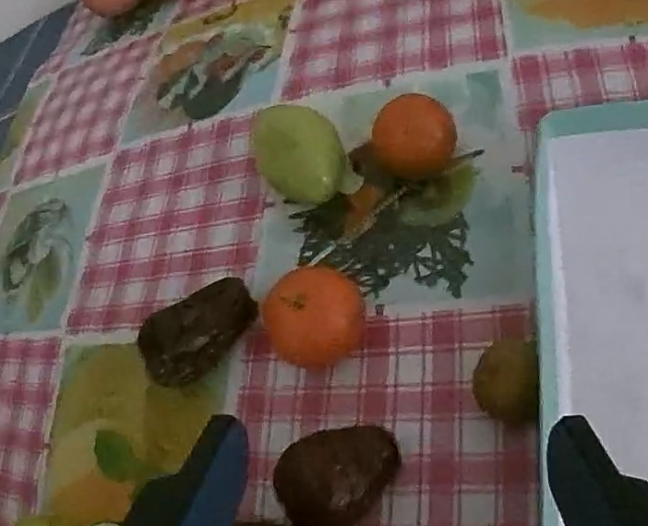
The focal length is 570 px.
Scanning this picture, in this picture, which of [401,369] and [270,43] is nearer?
[401,369]

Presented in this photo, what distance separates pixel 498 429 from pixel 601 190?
0.103 m

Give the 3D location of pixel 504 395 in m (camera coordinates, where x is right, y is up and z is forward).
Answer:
(0.057, -0.043, 0.172)

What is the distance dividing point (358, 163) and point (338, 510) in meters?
0.159

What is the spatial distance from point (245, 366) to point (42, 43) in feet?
1.587

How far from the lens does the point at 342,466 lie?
17.8 cm

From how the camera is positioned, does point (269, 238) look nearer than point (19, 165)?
Yes

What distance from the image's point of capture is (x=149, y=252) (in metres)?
0.299

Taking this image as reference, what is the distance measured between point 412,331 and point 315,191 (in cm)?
7.5

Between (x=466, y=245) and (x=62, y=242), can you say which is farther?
(x=62, y=242)

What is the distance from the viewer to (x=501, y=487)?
17.8 centimetres

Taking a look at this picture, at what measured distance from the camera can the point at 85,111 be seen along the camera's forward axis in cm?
39.5

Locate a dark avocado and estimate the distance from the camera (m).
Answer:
(336, 476), 0.177 m

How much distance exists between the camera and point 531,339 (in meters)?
0.196

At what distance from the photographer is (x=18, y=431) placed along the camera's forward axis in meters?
0.285

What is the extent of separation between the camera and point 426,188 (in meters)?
0.244

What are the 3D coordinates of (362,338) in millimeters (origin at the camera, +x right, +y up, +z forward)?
(15, -30, 225)

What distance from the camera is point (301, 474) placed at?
7.09 inches

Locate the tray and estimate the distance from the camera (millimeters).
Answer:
(548, 292), 178 millimeters
